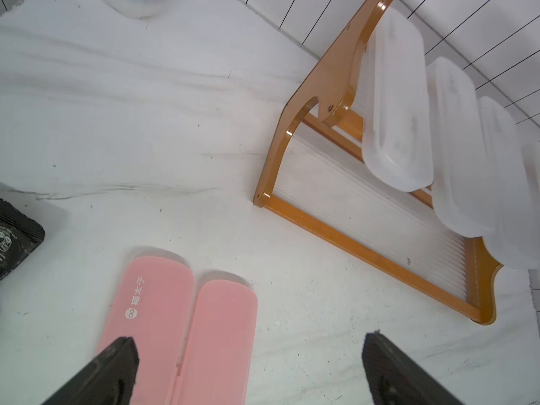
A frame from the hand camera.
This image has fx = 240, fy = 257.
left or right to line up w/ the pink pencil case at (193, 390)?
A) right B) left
B) left
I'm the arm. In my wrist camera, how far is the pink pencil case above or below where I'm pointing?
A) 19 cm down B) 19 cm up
A) 19 cm down
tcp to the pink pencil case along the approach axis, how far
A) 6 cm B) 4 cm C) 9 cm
C) 9 cm
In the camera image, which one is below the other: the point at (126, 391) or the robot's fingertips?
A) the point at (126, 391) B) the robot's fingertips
A) the point at (126, 391)
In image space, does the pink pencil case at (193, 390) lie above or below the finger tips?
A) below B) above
A) below
